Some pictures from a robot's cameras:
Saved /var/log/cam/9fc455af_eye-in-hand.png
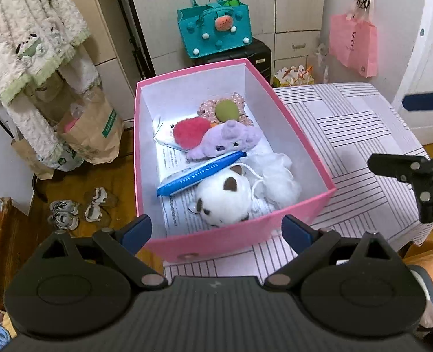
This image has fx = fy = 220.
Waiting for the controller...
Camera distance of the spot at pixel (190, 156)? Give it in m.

Approx. 0.342 meters.

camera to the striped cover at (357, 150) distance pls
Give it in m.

Approx. 0.352 meters.

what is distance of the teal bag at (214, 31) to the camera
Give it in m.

Approx. 0.736 meters.

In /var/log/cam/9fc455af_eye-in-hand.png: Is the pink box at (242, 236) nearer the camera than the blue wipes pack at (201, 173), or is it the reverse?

The pink box.

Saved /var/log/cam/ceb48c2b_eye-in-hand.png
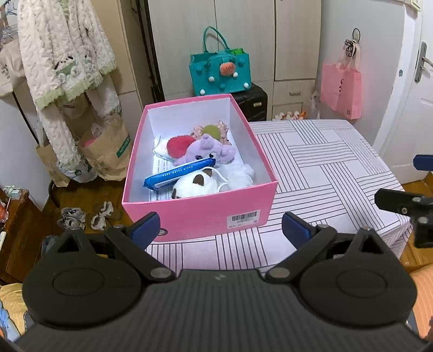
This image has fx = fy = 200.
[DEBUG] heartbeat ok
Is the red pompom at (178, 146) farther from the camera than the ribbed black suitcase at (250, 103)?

Nope.

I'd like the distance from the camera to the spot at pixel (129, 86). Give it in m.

Approx. 1.114 meters.

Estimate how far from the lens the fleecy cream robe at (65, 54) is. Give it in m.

Approx. 0.559 meters.

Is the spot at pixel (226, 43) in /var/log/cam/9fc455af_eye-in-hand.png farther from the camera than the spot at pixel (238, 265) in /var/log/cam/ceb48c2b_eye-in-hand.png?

Yep.

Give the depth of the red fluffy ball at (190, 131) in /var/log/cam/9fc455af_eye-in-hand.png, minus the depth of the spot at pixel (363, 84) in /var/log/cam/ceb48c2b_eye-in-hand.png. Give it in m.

-0.464 meters.

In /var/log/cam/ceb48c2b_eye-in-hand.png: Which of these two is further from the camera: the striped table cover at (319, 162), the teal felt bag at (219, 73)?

The teal felt bag.

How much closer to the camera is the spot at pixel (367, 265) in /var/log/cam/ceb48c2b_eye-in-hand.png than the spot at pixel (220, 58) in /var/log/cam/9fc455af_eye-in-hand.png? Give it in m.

0.774 meters.

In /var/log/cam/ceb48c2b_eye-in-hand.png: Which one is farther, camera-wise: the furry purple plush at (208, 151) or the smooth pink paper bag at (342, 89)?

The smooth pink paper bag.

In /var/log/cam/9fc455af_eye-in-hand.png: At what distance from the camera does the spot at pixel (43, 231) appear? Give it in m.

Approx. 0.970 meters.

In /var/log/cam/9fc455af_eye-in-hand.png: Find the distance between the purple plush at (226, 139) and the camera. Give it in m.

Approx. 0.292 meters.

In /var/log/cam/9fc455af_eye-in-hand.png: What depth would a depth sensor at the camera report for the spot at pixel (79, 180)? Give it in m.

Approx. 1.187 meters.

